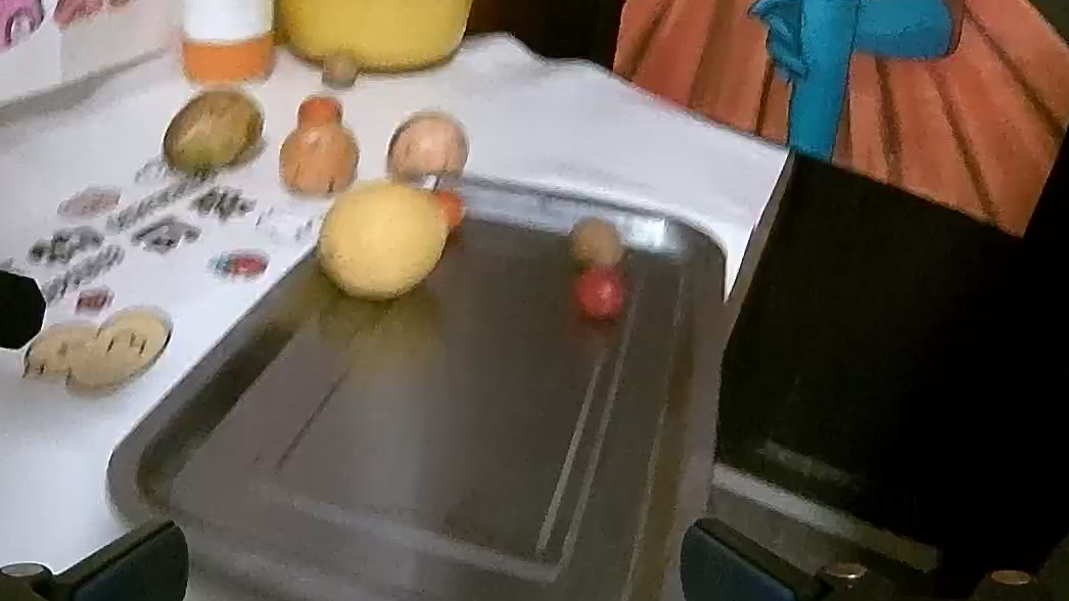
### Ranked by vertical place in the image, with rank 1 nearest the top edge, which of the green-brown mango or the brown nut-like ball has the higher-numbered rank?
the brown nut-like ball

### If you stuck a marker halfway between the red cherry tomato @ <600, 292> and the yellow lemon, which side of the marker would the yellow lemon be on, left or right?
left

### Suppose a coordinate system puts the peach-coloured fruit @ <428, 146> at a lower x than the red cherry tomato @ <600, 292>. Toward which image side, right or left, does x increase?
right

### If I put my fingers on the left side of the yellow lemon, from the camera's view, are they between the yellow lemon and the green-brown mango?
yes

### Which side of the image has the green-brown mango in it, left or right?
left

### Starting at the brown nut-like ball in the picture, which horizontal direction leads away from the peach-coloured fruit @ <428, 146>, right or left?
right

